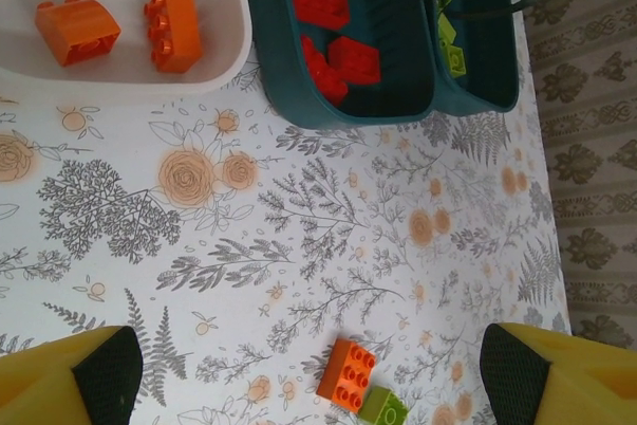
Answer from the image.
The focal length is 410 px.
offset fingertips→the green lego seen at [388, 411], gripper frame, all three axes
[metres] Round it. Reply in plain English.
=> Travel 0.07 metres to the right, 0.25 metres down and 0.17 metres forward.
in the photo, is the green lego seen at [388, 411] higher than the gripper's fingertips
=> No.
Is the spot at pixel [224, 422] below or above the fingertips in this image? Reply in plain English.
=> The spot at pixel [224, 422] appears below the fingertips in the image.
